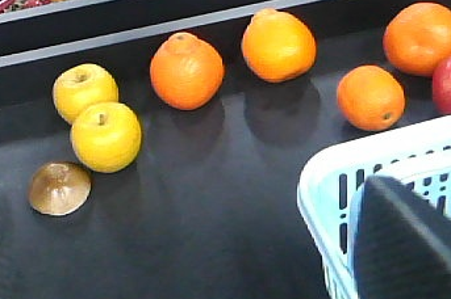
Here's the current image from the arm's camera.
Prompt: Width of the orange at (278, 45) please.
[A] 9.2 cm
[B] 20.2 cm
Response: A

